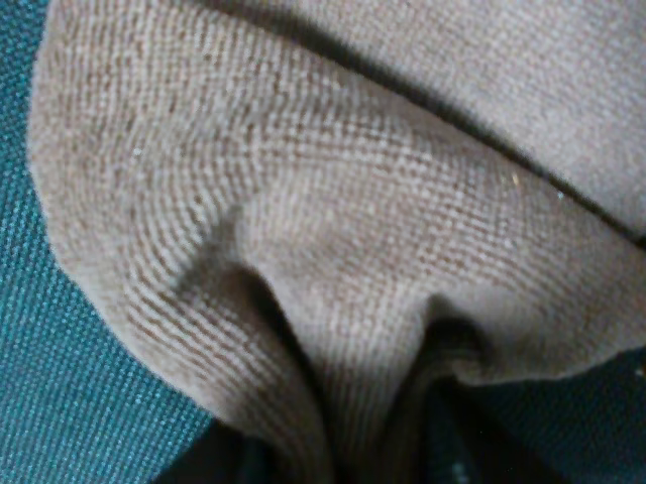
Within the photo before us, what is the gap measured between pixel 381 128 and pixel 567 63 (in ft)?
0.093

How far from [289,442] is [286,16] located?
2.41 inches

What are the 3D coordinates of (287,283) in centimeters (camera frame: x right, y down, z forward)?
(-0.5, 0.6, 8.7)

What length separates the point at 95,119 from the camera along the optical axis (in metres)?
0.091

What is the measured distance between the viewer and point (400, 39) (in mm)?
92

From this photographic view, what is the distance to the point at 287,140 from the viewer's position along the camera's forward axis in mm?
82

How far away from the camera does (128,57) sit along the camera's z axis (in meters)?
0.089

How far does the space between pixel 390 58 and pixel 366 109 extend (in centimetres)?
1.3

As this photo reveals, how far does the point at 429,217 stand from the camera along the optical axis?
8.4 cm

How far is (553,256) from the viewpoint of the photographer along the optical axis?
87mm

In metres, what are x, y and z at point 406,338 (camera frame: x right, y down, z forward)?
(0.012, 0.014, 0.086)

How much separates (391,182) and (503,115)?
0.074ft

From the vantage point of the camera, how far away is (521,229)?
8.6 cm

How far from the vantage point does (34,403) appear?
6.09 inches

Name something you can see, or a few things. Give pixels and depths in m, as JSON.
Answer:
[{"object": "cloth", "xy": [353, 221], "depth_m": 0.085}]
